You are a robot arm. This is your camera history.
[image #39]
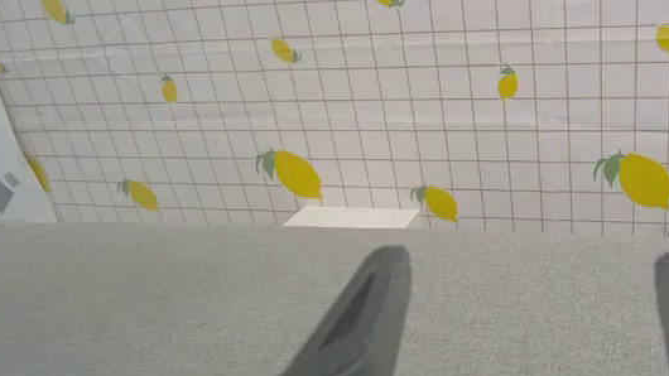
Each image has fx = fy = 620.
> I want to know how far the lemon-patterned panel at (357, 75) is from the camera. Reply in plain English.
The estimated depth of the lemon-patterned panel at (357, 75) from the camera is 1001 millimetres.
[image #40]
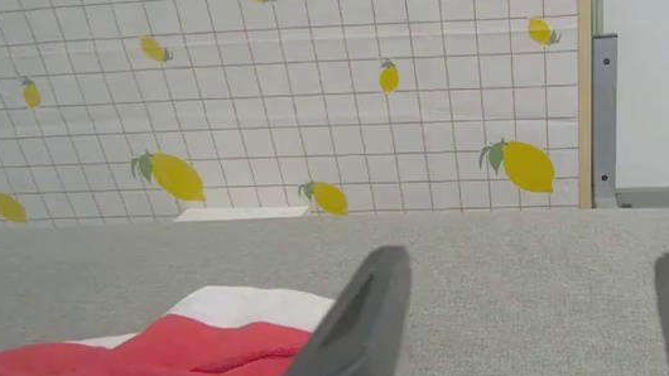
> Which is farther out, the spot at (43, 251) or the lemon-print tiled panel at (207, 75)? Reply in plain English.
As for the spot at (43, 251) and the lemon-print tiled panel at (207, 75), the farther away is the lemon-print tiled panel at (207, 75).
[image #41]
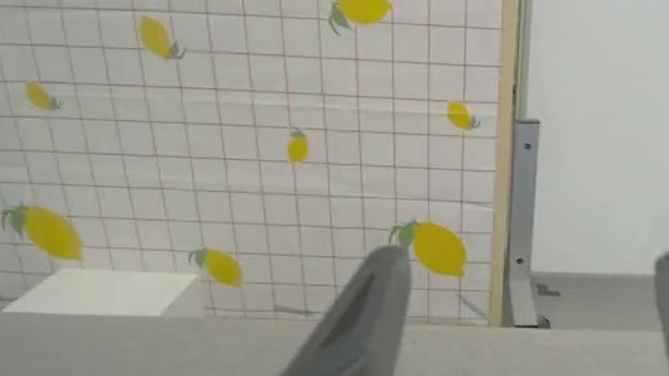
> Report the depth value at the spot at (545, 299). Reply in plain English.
Along the camera's viewing axis, the spot at (545, 299) is 1074 millimetres out.
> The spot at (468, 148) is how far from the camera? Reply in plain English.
The spot at (468, 148) sits 878 millimetres from the camera.
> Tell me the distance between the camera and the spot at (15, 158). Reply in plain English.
Measured from the camera, the spot at (15, 158) is 1056 millimetres away.
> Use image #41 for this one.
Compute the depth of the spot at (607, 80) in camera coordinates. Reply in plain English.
In camera coordinates, the spot at (607, 80) has a depth of 934 millimetres.
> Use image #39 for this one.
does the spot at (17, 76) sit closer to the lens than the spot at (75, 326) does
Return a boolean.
False
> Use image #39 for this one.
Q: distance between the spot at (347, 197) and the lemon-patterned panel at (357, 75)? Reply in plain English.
The real-world distance between the spot at (347, 197) and the lemon-patterned panel at (357, 75) is approximately 219 millimetres.
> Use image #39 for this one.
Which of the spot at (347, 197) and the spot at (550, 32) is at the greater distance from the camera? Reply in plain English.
Comparing the spot at (550, 32) and the spot at (347, 197), the more distant object is the spot at (347, 197).
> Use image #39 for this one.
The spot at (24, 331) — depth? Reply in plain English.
The z-distance from the camera to the spot at (24, 331) is 453 millimetres.
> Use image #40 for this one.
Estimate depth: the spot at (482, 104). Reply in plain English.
The z-distance from the camera to the spot at (482, 104) is 927 millimetres.
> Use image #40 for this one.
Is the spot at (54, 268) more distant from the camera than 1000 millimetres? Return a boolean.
False
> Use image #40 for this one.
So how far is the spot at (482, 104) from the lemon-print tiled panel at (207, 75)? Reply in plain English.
Measured in 3D, the distance from the spot at (482, 104) to the lemon-print tiled panel at (207, 75) is 427 millimetres.
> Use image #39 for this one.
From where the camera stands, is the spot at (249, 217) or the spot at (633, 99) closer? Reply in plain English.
When the spot at (249, 217) and the spot at (633, 99) are compared by distance to the camera, the closer is the spot at (633, 99).
